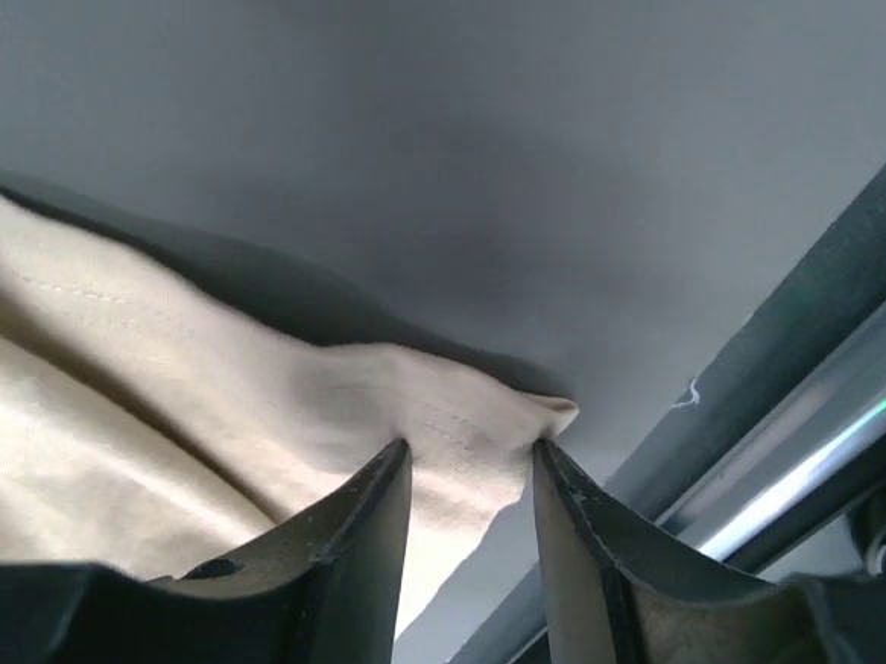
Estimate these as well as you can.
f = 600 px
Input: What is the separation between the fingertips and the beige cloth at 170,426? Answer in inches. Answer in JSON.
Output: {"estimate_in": 2.8}
